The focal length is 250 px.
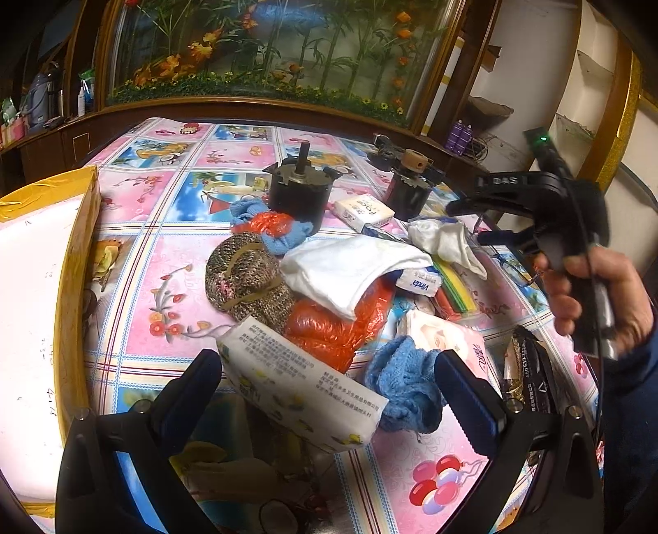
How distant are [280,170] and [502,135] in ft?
5.94

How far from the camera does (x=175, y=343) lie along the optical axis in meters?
0.14

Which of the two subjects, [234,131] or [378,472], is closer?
[378,472]

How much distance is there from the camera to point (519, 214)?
0.19 meters

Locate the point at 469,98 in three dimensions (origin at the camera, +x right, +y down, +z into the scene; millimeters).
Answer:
(905, -1145, 1132)

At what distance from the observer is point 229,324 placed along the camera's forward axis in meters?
0.16

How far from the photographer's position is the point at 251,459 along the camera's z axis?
0.10 meters

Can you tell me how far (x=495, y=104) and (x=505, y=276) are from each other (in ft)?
5.51

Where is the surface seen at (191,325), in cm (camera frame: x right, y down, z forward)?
(-9.3, 3.4, 15.2)

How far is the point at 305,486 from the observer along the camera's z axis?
10.0 centimetres

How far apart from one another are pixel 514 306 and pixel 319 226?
0.896 ft

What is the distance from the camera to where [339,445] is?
93mm

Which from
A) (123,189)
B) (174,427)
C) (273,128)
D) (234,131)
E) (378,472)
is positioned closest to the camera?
(174,427)

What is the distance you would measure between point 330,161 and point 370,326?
1.250 ft

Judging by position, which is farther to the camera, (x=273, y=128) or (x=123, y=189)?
(x=273, y=128)

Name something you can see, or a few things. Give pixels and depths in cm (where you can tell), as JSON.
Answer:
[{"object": "crumpled white cloth", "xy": [444, 238], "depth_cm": 23.3}, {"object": "white tissue pack", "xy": [304, 386], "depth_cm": 9.4}, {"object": "orange plastic bag", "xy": [333, 329], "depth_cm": 12.9}, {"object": "yellow-edged box", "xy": [78, 263]}]

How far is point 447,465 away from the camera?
0.394 feet

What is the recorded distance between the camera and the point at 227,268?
0.15 meters
